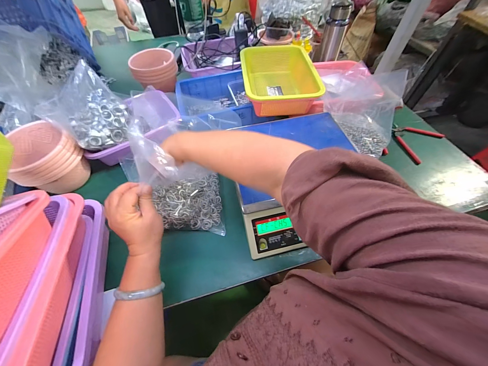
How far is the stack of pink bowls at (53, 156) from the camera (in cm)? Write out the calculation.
Edge pixels: (9, 170), (90, 170)
Actual size ≈ 20.0 cm
Size in the image = 90 - 9 = 81 px
Focal length ≈ 210 px
Depth = focal length * actual size / size in the image = 210 * 20.0 / 81 = 51.9 cm
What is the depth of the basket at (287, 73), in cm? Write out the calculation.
Edge pixels: (242, 77), (318, 73)
Actual size ≈ 21.6 cm
Size in the image = sqrt((318 - 242)^2 + (77 - 73)^2) = 76 px
Depth = focal length * actual size / size in the image = 210 * 21.6 / 76 = 59.7 cm
